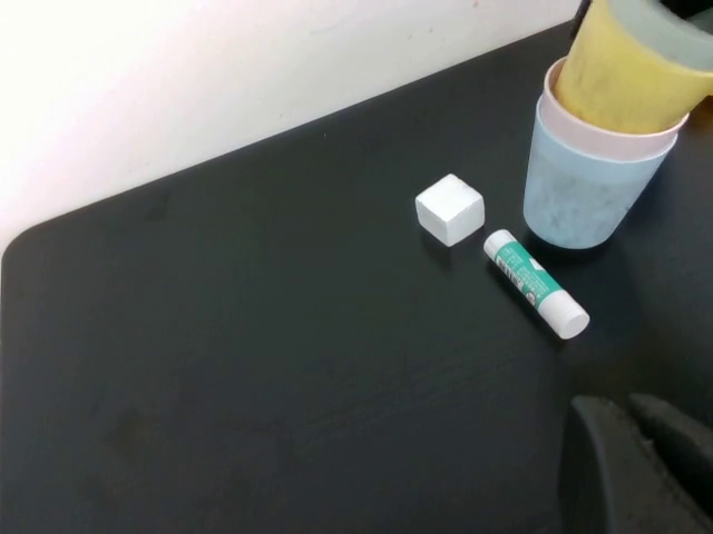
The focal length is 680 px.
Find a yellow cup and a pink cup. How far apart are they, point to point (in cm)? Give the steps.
Yellow cup: at (615, 83), depth ≈ 31.6 cm
Pink cup: at (595, 141), depth ≈ 35.3 cm
Gap in the image plane ≈ 2.0 cm
Depth gap = 35.3 - 31.6 = 3.7 cm
Total distance = sqrt(gap in the image plane^2 + depth gap^2) = sqrt(2.0^2 + 3.7^2) = 4.2 cm
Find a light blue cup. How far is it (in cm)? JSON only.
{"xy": [580, 195], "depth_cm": 39.5}
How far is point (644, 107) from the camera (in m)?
0.321
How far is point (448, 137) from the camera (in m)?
0.563
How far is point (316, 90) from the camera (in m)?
0.607
